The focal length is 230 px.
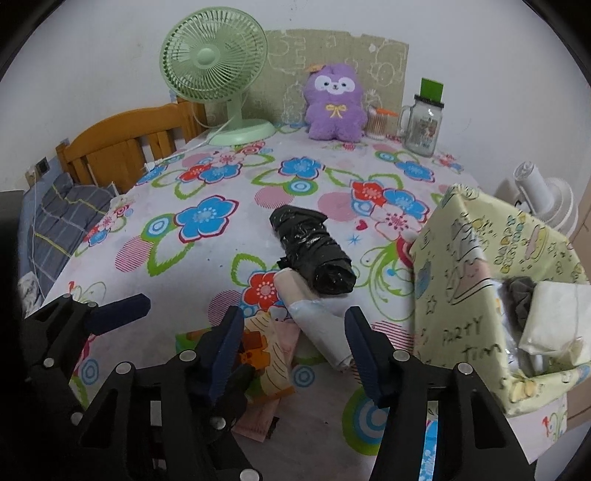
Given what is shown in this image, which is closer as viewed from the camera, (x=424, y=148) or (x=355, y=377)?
(x=355, y=377)

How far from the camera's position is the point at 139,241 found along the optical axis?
243 millimetres

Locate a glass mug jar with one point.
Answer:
(422,122)

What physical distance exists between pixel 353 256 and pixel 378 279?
1.39 inches

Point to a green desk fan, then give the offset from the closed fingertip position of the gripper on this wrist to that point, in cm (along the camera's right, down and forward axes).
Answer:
(217, 70), offset (-13.8, -36.6, 16.7)

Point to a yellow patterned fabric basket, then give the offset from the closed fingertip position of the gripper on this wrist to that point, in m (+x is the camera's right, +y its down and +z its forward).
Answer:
[461, 281], offset (0.094, -0.021, -0.027)

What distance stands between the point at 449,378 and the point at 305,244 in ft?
0.510

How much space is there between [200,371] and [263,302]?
0.397 feet

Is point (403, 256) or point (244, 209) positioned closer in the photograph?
point (403, 256)

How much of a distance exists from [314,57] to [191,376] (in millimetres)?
647

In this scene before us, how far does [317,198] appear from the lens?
0.958 ft

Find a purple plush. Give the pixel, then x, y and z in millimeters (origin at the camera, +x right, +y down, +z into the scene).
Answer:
(334, 106), at (87, -313, 406)

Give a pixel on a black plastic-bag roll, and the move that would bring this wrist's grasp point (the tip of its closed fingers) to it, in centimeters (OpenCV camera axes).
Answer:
(312,249), offset (1.5, -4.0, 6.1)

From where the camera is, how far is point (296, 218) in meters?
0.208

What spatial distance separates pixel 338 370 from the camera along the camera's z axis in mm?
136

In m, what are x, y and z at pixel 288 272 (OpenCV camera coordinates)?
(-0.004, 0.015, 0.189)

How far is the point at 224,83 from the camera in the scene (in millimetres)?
324

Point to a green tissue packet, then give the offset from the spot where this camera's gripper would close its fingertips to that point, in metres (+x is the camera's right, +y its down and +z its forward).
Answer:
(262,355), offset (-0.019, 0.023, -0.006)

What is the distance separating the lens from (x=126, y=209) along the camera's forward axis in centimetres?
29.2

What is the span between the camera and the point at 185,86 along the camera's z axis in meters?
0.317

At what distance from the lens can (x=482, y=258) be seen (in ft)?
0.290

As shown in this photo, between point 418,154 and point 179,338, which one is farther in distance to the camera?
point 418,154

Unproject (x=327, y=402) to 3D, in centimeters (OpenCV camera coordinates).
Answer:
(2.3, 10.2, 13.2)
